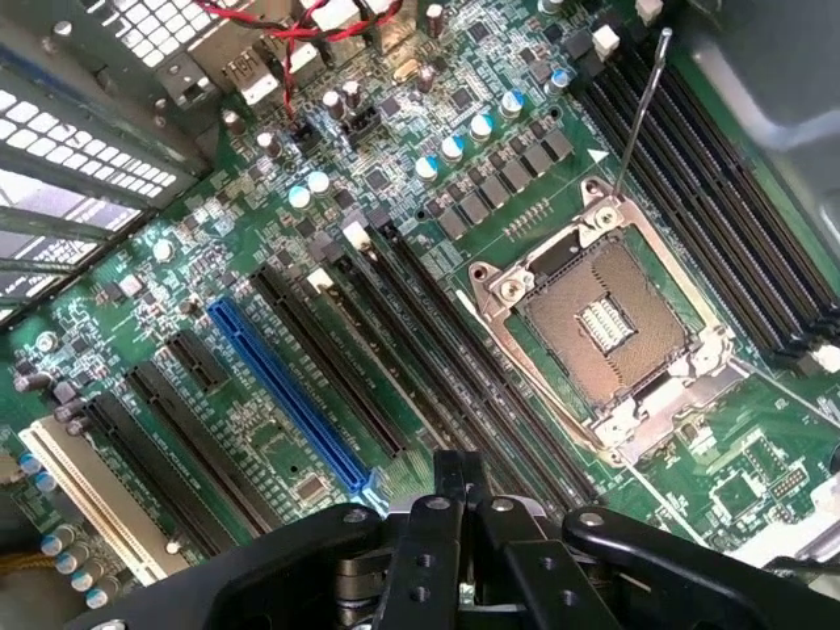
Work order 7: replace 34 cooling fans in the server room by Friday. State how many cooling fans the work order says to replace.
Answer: The work order says to replace 34 cooling fans.
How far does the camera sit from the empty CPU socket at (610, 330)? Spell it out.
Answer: Twenty-one centimetres
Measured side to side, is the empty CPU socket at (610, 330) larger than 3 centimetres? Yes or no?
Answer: Yes
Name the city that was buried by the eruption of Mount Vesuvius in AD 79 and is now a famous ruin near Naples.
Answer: The city was Pompeii.
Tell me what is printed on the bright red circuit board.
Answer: The circuit board is green, not red.
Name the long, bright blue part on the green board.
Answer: It is an expansion card slot.
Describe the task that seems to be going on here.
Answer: A robot gripper seems to be working on the inside of a desktop computer, perhaps to assemble or service it.
